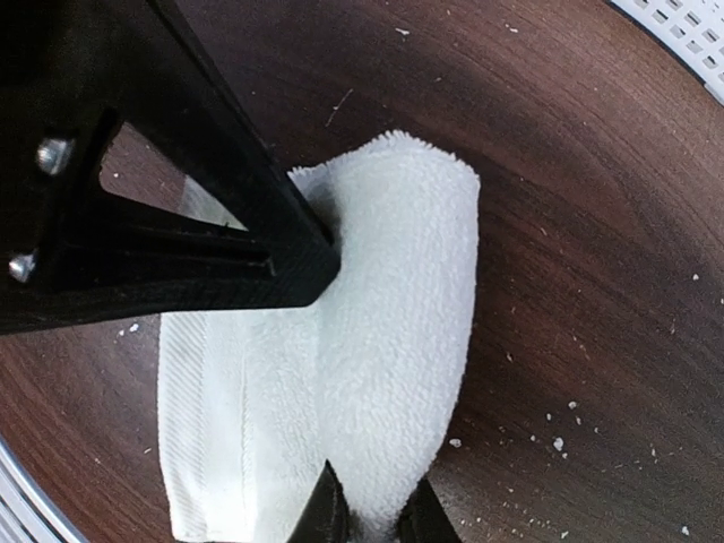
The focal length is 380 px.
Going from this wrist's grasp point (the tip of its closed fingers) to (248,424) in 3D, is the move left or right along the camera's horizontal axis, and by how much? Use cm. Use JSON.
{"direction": "left", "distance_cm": 4.1}

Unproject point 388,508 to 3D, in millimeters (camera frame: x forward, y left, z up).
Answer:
(70, -4, -50)

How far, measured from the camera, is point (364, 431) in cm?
7.5

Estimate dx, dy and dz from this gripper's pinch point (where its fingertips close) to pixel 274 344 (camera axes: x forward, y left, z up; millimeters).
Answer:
(20, 30, 32)

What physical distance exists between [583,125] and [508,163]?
0.039 meters

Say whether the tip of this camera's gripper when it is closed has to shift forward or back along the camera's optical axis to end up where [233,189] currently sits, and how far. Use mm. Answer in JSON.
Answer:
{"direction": "back", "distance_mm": 31}

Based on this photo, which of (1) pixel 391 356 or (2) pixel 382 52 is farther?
(2) pixel 382 52

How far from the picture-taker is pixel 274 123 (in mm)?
135

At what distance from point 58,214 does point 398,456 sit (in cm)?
7.9

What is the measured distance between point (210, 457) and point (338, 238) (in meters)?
0.095

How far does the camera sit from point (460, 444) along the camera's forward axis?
122 millimetres

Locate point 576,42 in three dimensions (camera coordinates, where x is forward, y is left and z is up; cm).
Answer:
(13.2, -9.2, 10.0)

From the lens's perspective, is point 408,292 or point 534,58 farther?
point 534,58

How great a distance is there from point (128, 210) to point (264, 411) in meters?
0.073

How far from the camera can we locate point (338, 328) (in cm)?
8.4

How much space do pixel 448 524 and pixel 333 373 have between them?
4.1 cm

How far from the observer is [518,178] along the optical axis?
0.128 m

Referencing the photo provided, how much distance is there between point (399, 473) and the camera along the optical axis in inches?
2.84

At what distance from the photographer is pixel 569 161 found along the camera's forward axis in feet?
0.419

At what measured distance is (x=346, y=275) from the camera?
0.087 m

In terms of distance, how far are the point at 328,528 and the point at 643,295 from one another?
5.32 inches

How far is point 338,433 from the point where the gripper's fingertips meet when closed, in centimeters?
2.5

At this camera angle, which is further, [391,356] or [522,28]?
[522,28]

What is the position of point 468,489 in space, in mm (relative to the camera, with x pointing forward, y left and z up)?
(121, -37, -80)

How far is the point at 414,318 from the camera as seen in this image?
0.079m
